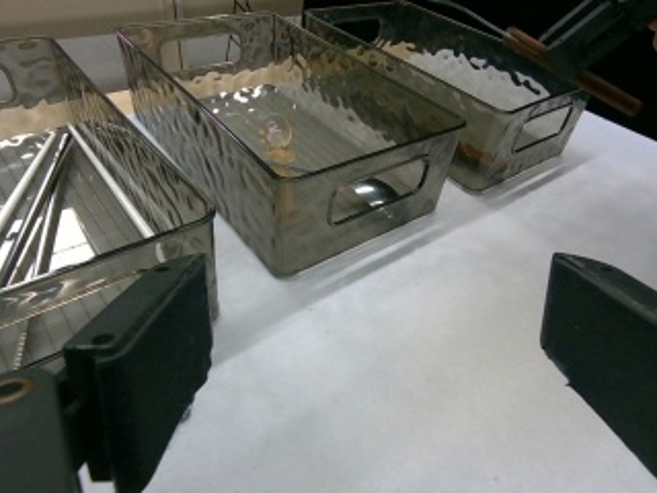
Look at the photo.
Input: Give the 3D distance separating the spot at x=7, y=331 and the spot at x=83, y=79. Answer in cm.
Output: 17.4 centimetres
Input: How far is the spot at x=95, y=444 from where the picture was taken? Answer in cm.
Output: 6.3 centimetres
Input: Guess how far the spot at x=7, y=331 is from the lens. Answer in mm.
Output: 231 millimetres
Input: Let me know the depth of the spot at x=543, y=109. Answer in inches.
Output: 13.9 inches
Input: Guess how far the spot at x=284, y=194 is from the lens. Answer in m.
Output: 0.238 metres
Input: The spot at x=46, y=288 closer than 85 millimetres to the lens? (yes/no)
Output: no
